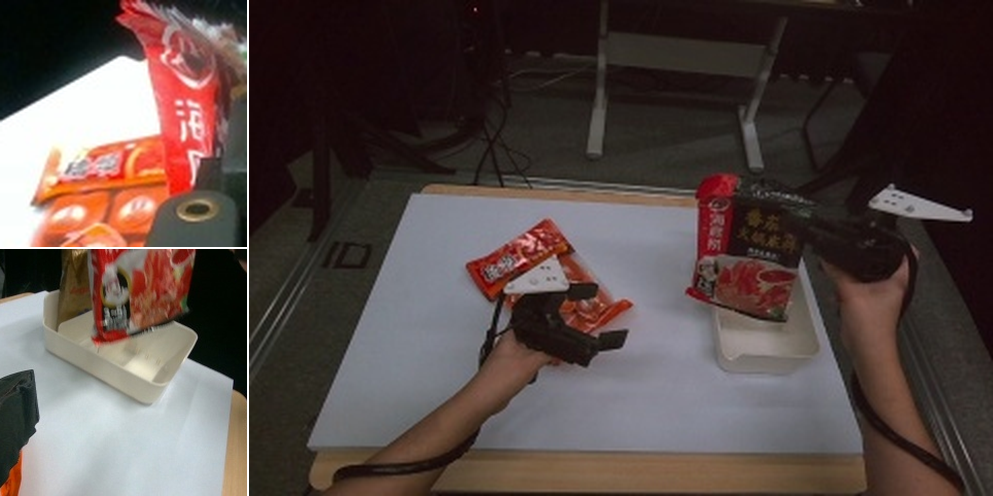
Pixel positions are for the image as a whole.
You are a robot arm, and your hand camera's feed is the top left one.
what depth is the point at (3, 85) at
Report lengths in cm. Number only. 142.1
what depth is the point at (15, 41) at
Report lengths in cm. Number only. 140.9
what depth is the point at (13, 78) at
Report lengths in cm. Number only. 143.1
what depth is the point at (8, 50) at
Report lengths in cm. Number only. 140.4
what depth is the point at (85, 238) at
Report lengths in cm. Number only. 48.1
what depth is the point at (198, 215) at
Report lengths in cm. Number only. 7.1
